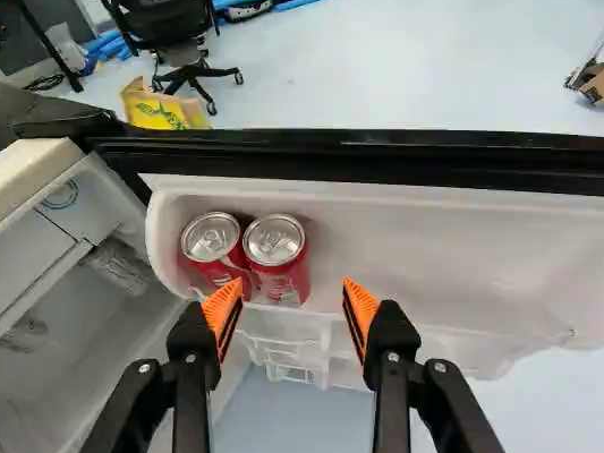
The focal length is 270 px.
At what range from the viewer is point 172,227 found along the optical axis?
0.238 metres

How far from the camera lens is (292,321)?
1.152 feet

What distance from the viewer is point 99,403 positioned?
21.02 inches

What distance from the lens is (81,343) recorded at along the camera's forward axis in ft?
1.911

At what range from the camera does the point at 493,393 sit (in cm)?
75.4

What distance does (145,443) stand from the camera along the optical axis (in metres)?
0.104

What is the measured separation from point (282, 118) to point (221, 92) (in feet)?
1.854

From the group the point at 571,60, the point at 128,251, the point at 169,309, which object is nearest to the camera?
the point at 128,251

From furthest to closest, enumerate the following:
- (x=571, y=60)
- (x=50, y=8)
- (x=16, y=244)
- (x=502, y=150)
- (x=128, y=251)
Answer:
(x=50, y=8), (x=571, y=60), (x=128, y=251), (x=16, y=244), (x=502, y=150)

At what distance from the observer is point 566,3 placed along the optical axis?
2.314m

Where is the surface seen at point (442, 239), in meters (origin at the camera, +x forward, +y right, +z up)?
(0.240, 0.122, -0.012)

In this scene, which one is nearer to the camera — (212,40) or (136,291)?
(136,291)

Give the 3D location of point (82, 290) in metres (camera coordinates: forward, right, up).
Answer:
(0.554, -0.475, -0.138)

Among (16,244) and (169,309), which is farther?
(169,309)

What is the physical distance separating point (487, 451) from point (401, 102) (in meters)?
1.794

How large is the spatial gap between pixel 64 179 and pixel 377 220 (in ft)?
0.896

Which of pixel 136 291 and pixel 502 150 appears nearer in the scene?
pixel 502 150

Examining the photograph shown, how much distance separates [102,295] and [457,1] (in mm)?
3358

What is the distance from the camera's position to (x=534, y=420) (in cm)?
71.4

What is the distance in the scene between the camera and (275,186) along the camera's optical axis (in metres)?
0.216

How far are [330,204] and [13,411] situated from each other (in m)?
0.777

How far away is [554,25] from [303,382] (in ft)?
9.860

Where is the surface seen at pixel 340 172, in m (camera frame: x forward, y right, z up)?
(0.200, 0.028, 0.039)
